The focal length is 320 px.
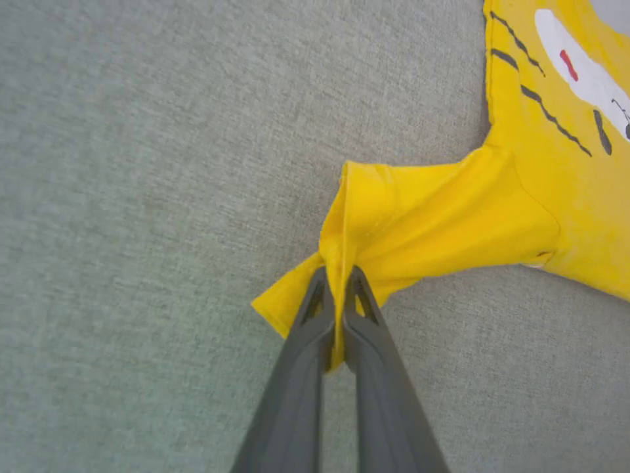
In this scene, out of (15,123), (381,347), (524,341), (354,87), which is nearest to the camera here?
(381,347)

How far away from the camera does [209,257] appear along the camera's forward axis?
0.357 ft

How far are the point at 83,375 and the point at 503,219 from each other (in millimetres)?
159

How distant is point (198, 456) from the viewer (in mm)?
109

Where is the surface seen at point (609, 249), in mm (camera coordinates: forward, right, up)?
(160, 162, -7)

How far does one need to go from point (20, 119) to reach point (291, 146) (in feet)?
0.26

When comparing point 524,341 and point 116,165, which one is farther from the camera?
point 524,341

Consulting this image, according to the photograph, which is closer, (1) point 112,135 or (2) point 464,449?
(1) point 112,135

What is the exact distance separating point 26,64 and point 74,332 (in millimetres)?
79

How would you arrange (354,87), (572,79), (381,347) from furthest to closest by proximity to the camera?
(572,79) → (354,87) → (381,347)

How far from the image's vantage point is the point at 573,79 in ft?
0.62

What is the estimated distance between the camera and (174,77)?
10.9 centimetres

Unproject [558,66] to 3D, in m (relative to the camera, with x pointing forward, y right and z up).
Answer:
(0.182, 0.153, 0.107)

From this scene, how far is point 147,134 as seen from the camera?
4.14 inches

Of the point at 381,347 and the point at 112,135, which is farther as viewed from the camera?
the point at 112,135

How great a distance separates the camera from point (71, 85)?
10.0cm

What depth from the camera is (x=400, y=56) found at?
0.462ft

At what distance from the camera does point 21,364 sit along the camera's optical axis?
94 mm

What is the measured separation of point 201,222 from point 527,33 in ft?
0.69

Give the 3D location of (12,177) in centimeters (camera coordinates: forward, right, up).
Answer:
(9.4, -8.3, 1.6)

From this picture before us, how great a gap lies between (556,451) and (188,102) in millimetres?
242

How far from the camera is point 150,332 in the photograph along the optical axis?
0.10 m
